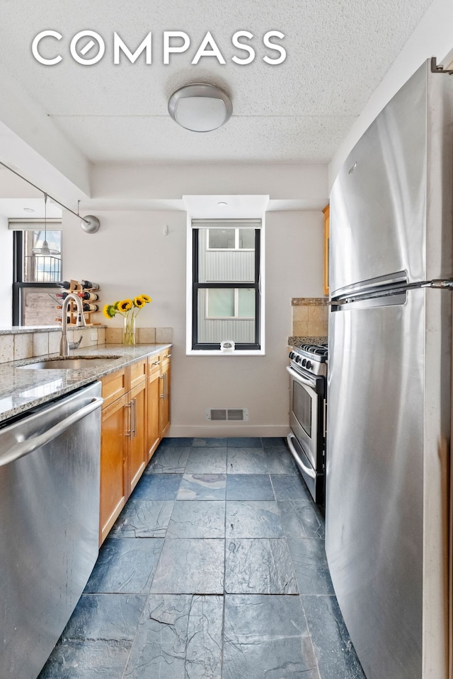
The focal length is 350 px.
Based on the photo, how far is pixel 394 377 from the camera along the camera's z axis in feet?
2.79

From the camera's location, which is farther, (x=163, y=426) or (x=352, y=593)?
(x=163, y=426)

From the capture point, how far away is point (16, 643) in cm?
87

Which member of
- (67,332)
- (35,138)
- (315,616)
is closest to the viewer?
(315,616)

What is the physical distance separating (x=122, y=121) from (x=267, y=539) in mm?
2710

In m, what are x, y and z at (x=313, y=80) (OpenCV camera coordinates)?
(0.49, -1.44, 1.92)

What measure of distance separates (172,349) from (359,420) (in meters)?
2.52

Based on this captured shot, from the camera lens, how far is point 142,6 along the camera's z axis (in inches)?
58.2

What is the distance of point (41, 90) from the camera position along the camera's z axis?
2.03m

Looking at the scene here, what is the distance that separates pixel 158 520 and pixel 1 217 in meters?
3.44

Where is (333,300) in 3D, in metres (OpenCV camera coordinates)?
(0.42, -0.15, 1.37)

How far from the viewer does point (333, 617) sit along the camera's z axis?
1304 mm

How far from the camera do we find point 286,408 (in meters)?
3.39

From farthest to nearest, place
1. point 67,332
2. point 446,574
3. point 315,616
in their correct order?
point 67,332
point 315,616
point 446,574

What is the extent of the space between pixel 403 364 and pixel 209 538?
1446 millimetres

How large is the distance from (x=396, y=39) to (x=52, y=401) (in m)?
2.19

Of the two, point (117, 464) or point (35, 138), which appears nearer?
point (117, 464)

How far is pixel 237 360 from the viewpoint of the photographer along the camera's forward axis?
3398mm

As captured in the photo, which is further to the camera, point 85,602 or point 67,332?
point 67,332

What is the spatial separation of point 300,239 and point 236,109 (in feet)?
4.55

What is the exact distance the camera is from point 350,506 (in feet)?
3.73

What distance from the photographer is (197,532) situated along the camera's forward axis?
1816 millimetres

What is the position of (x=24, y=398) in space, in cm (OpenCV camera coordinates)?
(-59, 17, 102)
